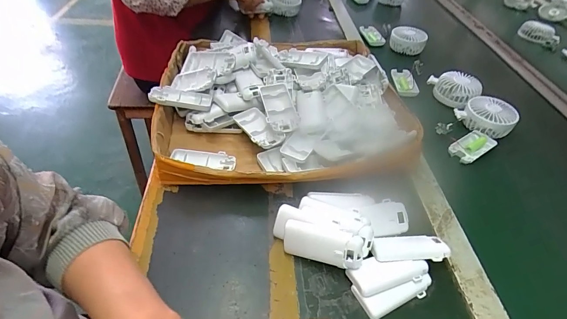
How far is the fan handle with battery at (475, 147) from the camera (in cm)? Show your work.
Edges: (451, 156), (483, 133)
Actual size ≈ 7.0 cm
Apparent size = √((483 - 451)² + (156 - 133)²) = 39 px
Focal length ≈ 340 px
Depth = focal length × actual size / apparent size = 340 × 7.0 / 39 = 61.0 cm
